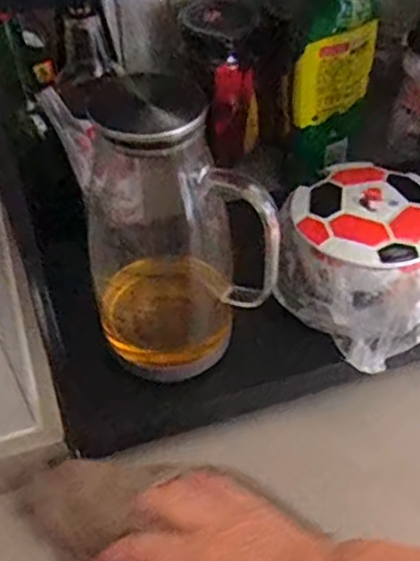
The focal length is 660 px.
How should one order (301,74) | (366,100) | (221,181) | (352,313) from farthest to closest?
(366,100), (301,74), (352,313), (221,181)

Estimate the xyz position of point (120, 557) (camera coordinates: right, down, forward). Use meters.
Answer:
(-0.058, 0.179, 0.416)

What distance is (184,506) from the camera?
17.63 inches

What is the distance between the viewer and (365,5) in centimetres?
63.4

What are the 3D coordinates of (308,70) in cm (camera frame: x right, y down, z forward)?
(9.5, -20.0, 65.6)

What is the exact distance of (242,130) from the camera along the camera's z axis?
75.5 cm

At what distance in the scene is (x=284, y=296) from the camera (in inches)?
21.24

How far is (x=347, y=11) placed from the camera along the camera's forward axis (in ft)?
2.100

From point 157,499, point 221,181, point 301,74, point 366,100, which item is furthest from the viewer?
point 366,100

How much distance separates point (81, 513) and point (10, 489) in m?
0.066

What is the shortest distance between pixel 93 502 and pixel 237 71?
0.469m

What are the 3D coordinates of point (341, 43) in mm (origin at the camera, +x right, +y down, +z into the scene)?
(124, -221, 644)

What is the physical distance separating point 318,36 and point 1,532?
528 mm

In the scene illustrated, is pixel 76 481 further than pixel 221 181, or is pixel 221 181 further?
pixel 76 481

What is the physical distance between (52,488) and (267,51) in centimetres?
47.2

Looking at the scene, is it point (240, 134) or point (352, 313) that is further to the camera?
point (240, 134)

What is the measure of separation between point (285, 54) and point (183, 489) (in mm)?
447

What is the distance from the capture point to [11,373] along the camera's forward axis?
1.441 feet

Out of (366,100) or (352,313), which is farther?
(366,100)

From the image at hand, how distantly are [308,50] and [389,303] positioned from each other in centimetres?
28.0

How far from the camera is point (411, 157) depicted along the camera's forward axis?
2.490 ft

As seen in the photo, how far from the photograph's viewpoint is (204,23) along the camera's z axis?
0.694 meters

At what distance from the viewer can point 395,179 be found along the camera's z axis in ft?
1.778
